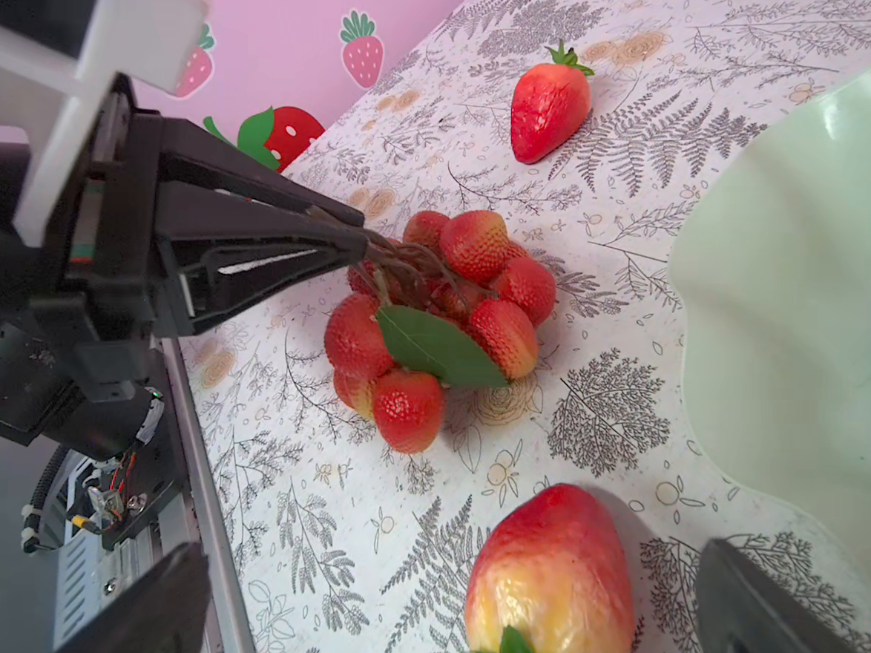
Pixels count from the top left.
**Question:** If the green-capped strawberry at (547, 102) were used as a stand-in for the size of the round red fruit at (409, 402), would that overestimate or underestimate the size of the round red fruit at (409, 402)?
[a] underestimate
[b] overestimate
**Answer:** [b] overestimate

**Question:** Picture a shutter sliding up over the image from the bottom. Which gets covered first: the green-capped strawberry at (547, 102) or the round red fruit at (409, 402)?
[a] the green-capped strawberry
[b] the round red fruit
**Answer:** [b] the round red fruit

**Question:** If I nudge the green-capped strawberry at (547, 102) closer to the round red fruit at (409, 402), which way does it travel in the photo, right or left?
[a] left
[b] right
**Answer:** [a] left

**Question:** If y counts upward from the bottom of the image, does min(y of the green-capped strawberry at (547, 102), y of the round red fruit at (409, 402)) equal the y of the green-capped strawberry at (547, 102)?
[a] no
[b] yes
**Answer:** [a] no

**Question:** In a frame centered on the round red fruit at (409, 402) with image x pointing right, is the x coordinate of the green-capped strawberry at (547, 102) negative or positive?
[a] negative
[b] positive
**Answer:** [b] positive

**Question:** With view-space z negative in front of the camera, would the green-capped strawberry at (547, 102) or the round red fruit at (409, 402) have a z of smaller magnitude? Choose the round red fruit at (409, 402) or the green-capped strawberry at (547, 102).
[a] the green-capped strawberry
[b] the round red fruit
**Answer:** [b] the round red fruit

